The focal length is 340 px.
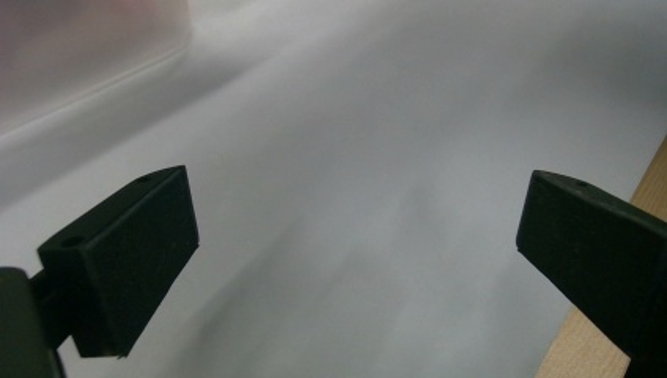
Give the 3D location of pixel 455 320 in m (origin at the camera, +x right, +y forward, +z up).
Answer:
(0.044, 0.121, -0.047)

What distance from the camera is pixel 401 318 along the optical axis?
0.119 metres

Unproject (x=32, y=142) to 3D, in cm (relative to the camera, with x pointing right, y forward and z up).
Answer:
(-12.9, 14.6, 2.0)

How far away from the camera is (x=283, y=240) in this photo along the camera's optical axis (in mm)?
132

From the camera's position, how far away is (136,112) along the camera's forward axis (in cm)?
15.9

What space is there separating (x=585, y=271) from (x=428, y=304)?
0.060m

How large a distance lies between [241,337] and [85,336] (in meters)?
0.058

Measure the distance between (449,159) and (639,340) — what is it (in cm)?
10.5

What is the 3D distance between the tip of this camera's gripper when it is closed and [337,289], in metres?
0.033

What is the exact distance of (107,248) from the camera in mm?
60

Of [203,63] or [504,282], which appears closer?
[504,282]

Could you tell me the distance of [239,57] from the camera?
18.4cm

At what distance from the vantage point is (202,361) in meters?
0.108

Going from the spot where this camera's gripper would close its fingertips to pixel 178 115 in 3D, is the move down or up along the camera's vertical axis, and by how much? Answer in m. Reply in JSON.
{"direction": "up", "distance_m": 0.041}

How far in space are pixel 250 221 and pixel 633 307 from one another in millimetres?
114

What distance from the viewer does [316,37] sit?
197 millimetres

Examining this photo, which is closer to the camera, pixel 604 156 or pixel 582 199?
pixel 582 199

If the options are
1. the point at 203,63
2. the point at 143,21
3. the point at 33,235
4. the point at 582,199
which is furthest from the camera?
the point at 203,63

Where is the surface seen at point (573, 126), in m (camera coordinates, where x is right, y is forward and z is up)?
(0.126, 0.176, 0.032)

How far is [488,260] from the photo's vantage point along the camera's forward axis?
13.4 cm

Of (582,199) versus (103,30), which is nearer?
(582,199)

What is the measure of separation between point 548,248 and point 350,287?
2.61 inches

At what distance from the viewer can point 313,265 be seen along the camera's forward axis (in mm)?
127

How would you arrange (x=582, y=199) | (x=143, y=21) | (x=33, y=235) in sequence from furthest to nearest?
1. (x=143, y=21)
2. (x=33, y=235)
3. (x=582, y=199)

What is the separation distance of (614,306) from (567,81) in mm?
175

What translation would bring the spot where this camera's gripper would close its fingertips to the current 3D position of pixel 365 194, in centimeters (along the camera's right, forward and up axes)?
(0.4, 3.3, 0.4)

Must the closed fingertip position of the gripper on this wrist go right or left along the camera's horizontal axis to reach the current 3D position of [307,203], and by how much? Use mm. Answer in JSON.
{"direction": "left", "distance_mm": 21}
